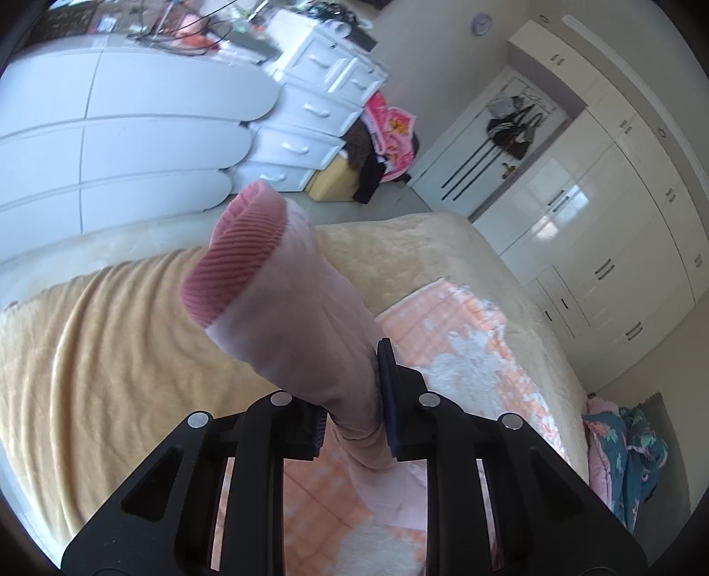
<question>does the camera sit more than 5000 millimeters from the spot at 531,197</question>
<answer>No</answer>
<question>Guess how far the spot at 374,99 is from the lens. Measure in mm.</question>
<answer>1229 millimeters</answer>
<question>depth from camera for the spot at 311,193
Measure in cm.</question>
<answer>151.4 centimeters</answer>
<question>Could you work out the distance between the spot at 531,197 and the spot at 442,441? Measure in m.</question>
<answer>2.688 meters</answer>
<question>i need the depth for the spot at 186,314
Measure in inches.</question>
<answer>10.1 inches</answer>
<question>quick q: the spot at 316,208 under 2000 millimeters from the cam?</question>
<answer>Yes</answer>
